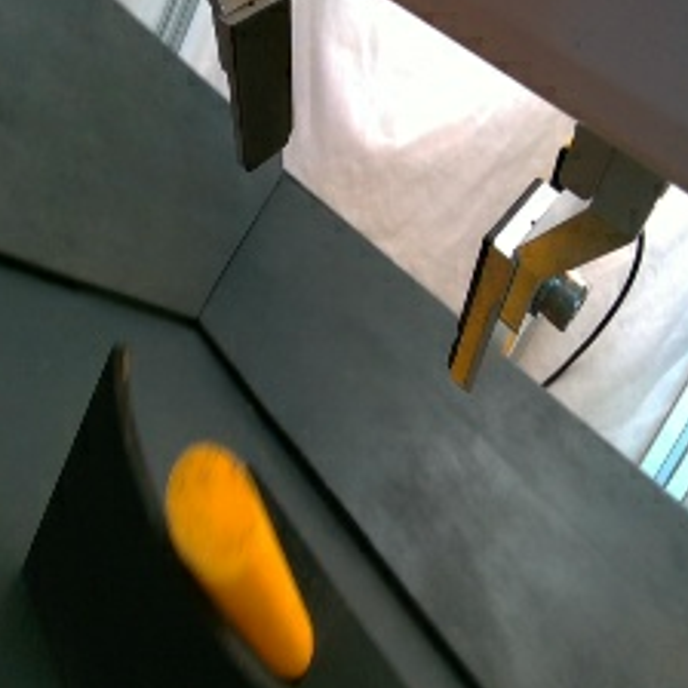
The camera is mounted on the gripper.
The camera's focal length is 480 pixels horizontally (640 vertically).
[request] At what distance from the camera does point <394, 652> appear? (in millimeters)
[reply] 288 millimeters
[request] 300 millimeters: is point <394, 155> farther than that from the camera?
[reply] Yep
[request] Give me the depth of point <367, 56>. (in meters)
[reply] 0.678 meters
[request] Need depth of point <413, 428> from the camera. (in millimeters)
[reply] 403 millimeters
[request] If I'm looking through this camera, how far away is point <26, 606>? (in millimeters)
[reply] 164 millimeters
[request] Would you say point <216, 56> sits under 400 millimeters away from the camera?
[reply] Nope
